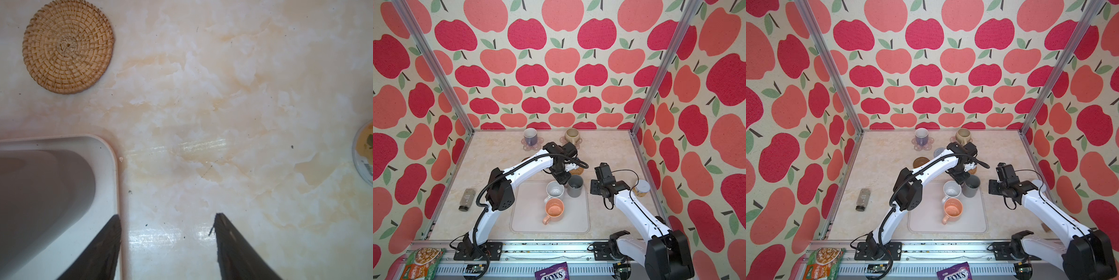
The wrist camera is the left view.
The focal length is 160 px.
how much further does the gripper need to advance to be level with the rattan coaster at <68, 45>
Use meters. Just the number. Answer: 0.149
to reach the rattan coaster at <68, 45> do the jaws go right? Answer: no
